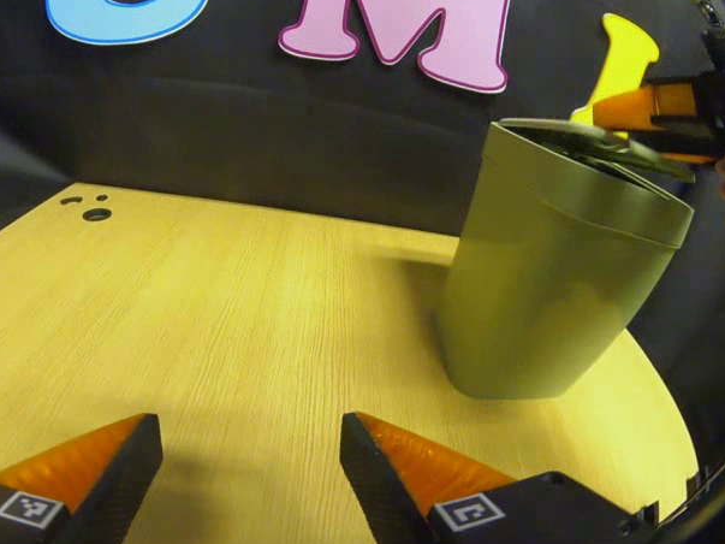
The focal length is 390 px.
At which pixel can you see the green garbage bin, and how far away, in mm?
x=560, y=277, 317mm

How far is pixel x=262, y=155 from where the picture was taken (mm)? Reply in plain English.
The camera is 600mm from pixel x=262, y=155.

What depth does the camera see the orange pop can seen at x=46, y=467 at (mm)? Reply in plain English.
I can't answer that: there isn't an orange pop can in the photo.

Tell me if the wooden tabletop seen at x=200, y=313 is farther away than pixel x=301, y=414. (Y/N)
Y.

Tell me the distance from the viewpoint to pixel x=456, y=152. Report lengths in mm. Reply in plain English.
Roughly 623mm.

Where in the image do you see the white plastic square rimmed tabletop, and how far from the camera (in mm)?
No white plastic square rimmed tabletop in view, so I can't say.

